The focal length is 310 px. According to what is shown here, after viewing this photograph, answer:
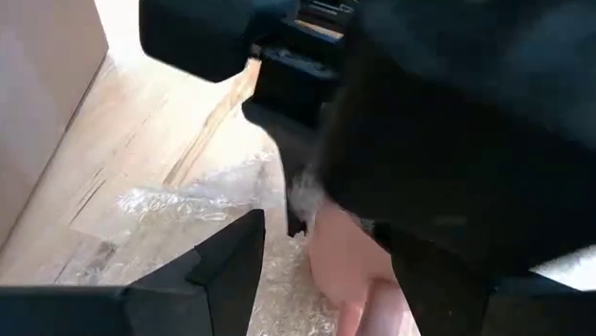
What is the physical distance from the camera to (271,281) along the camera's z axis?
17.3cm

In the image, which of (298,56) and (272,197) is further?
(272,197)

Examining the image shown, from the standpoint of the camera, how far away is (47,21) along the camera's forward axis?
0.177 m

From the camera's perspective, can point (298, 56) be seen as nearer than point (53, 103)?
Yes

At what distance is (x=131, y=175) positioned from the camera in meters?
0.196

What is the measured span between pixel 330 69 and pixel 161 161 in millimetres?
151

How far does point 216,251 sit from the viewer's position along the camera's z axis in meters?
0.073

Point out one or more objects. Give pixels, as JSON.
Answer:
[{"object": "pink mug", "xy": [351, 273]}]

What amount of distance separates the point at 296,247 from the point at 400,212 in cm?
13.3

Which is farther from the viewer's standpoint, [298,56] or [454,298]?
[298,56]

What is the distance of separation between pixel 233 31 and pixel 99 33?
0.213 meters

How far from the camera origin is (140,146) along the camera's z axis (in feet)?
0.686

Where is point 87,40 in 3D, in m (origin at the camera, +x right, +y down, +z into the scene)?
(-0.150, -0.091, 0.221)

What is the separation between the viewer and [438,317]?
0.246 ft

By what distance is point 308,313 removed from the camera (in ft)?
0.546

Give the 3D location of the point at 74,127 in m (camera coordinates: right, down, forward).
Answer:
(-0.151, -0.027, 0.209)

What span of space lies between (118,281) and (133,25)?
0.228m

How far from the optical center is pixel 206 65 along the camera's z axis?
0.094 m
